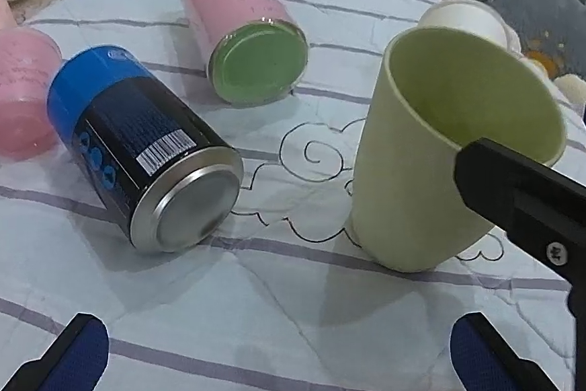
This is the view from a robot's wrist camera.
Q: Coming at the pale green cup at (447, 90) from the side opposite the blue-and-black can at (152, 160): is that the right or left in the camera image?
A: right
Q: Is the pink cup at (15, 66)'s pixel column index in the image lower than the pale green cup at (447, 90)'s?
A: yes
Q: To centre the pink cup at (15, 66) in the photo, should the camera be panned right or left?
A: left
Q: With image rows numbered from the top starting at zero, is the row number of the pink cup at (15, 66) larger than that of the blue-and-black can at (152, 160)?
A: no
